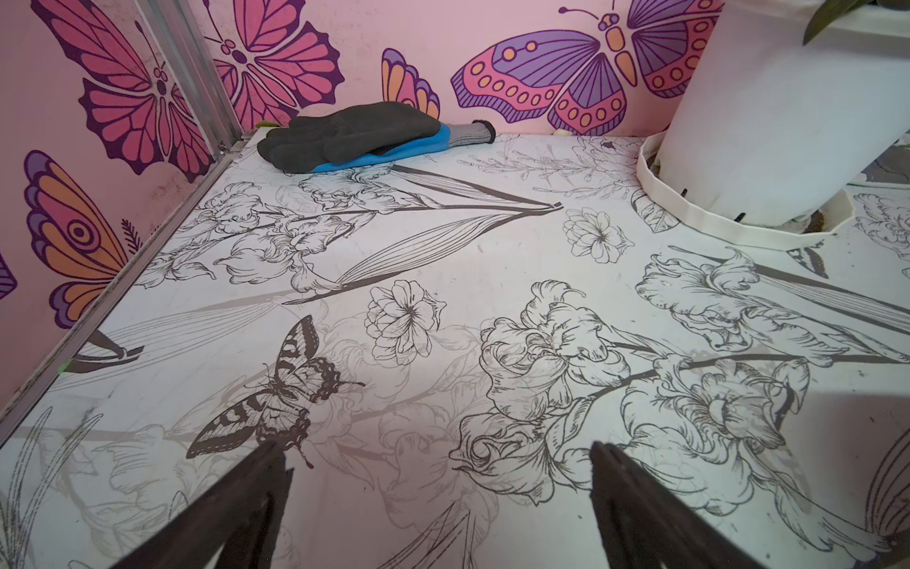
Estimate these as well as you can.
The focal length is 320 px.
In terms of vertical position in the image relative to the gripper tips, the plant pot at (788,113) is further up.
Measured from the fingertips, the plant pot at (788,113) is 0.31 meters away.
